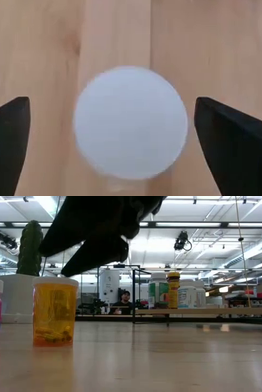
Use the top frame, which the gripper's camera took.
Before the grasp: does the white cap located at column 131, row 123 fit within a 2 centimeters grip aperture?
Nope.
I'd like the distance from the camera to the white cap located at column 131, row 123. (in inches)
The white cap located at column 131, row 123 sits about 4.8 inches away.
